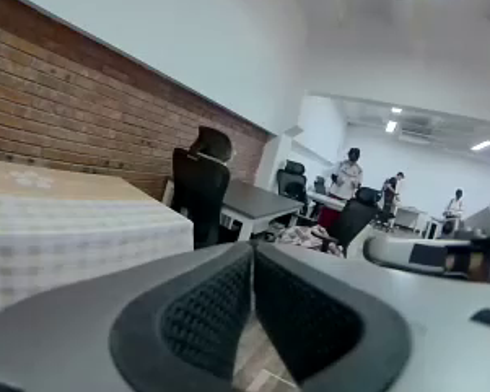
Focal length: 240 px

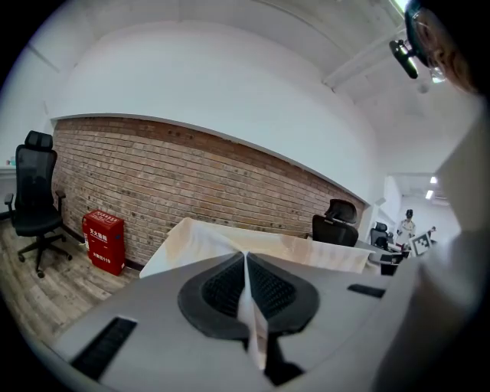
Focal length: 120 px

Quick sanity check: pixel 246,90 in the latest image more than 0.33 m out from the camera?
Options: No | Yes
Yes
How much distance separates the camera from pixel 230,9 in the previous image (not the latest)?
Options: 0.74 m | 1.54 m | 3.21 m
1.54 m
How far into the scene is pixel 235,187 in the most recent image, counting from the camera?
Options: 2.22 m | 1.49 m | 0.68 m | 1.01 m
1.01 m
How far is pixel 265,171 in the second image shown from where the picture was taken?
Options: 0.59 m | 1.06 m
1.06 m
